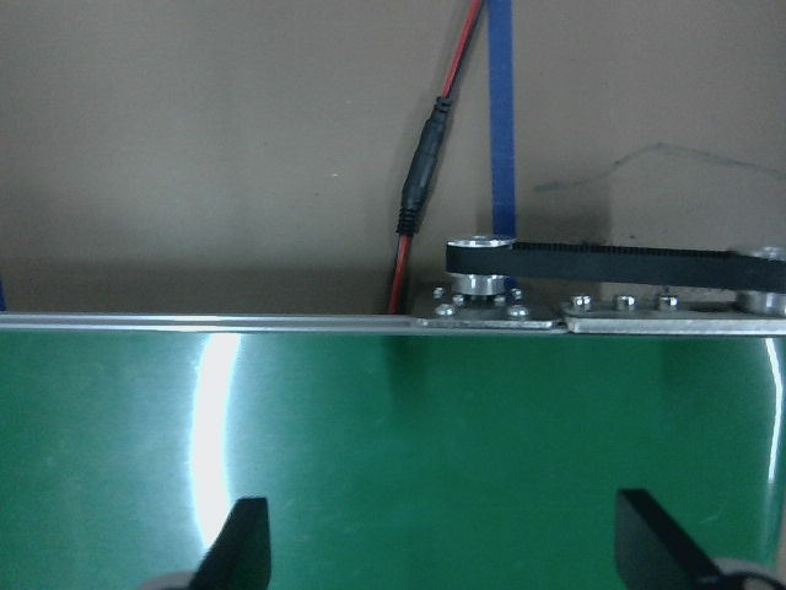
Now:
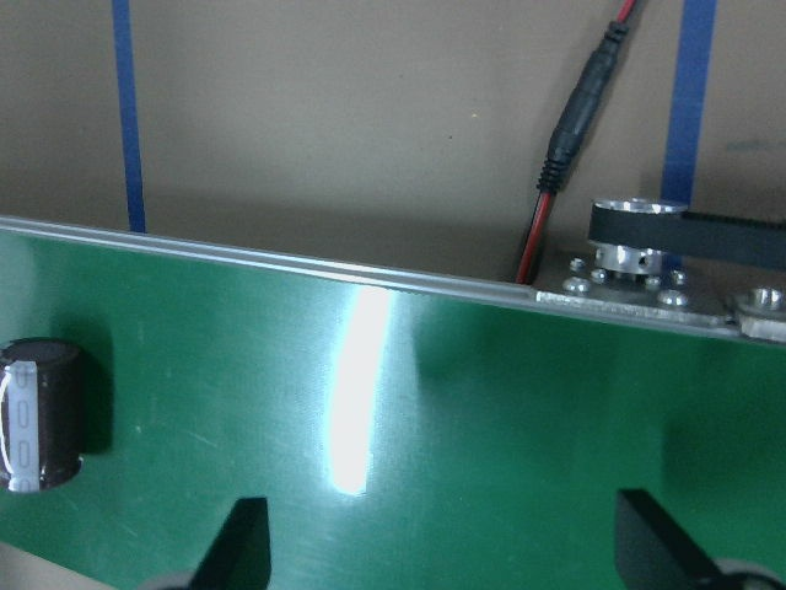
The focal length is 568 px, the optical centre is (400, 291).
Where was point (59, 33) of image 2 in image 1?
out of view
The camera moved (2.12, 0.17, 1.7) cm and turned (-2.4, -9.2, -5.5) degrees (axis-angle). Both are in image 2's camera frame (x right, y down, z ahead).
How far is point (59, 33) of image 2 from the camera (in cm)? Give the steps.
Same point in image 1: out of view, so can't triangulate
Depth by eye ≈ 27.8 cm
